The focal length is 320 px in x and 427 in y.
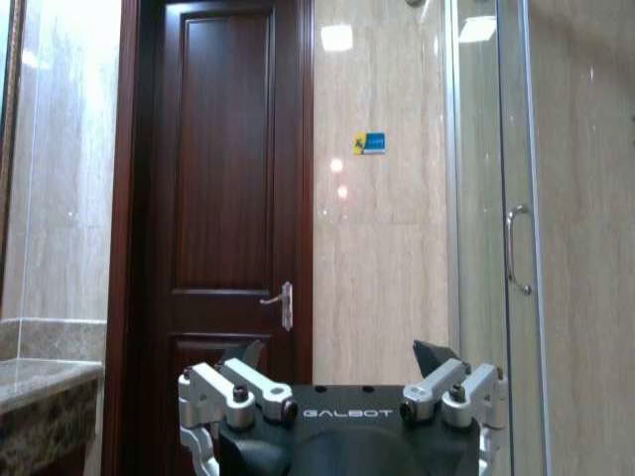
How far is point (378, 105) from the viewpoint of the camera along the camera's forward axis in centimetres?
125.0

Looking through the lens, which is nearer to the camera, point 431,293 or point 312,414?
point 312,414

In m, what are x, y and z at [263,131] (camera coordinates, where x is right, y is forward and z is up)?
(-0.249, 1.378, 0.364)

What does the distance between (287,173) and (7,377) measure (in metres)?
1.093

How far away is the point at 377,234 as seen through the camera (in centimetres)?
120.8

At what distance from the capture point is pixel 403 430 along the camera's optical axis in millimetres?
116

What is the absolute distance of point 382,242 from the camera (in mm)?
1203

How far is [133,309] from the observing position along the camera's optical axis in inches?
51.05

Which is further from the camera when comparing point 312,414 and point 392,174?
point 392,174

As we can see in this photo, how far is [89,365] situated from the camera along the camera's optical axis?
121.1cm

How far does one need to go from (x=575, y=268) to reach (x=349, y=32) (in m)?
1.079

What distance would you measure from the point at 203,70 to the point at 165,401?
1.084m

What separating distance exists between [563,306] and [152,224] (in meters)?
1.637

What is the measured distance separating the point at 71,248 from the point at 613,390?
208.2cm

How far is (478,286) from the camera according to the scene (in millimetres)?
1137

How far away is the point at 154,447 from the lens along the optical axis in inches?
51.35

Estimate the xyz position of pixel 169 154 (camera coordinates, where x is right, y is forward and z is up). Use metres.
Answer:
(-0.671, 1.403, 0.296)

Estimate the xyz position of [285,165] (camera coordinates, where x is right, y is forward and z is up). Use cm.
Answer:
(-15.2, 135.8, 25.0)

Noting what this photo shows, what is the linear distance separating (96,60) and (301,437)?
66.75 inches

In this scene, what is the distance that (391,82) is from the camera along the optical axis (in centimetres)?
125.3

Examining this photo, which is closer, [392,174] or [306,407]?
[306,407]
